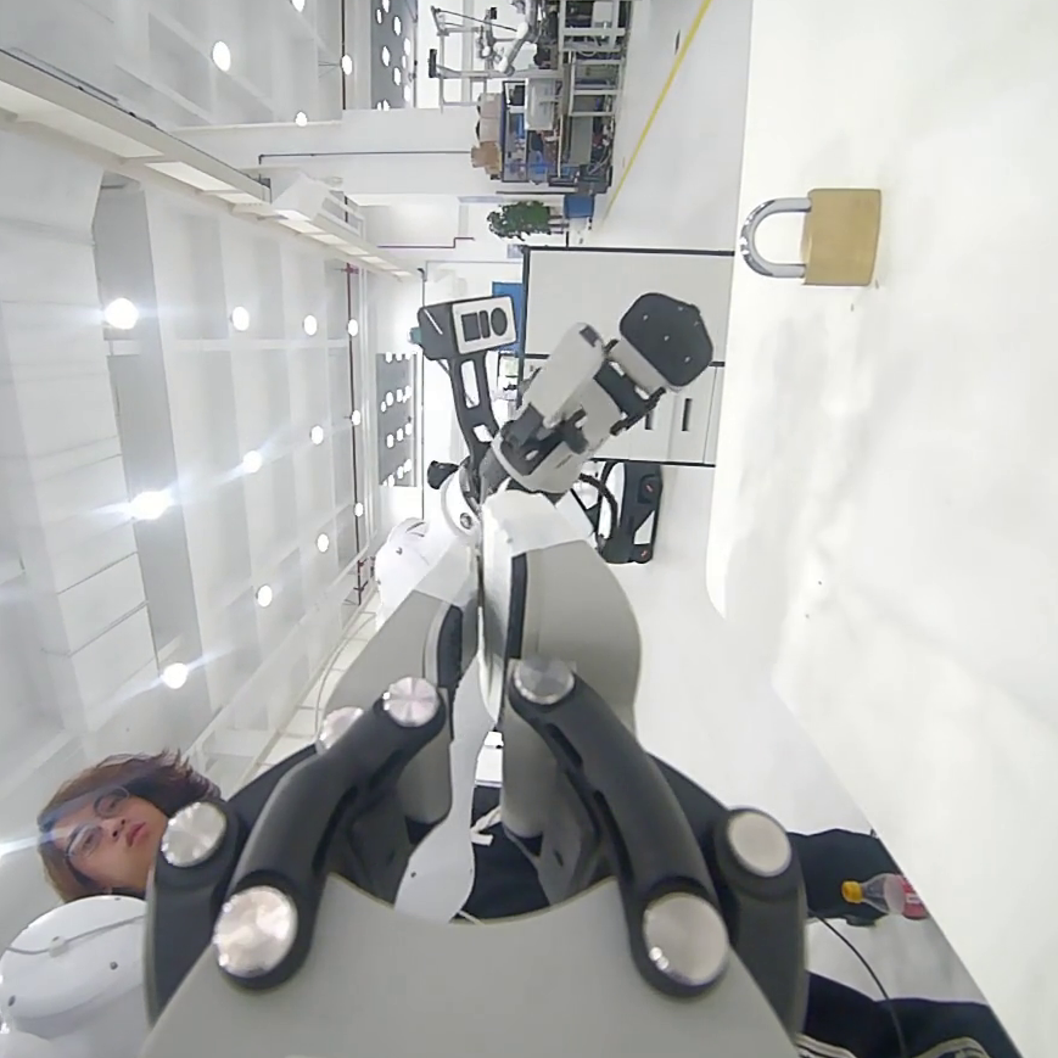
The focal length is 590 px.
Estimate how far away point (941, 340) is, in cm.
22.4
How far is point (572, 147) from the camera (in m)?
4.443
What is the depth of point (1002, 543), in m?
0.190
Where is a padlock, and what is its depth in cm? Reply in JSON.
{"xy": [838, 251], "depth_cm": 27.3}
